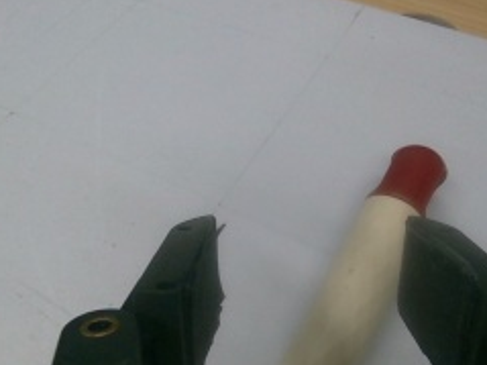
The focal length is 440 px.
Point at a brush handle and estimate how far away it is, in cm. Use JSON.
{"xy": [333, 331], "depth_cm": 13.6}
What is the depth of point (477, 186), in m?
0.183
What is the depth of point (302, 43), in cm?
23.4
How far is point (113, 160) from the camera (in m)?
0.198
